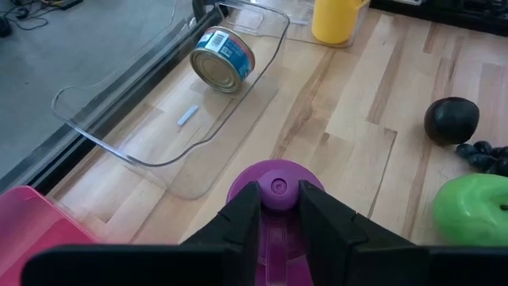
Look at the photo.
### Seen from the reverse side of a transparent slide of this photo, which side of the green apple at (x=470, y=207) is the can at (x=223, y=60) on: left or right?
right

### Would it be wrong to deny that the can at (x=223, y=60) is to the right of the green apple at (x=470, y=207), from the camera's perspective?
no

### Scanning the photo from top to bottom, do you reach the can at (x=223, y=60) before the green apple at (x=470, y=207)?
yes

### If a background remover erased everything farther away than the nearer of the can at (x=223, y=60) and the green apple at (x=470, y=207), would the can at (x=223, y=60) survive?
no

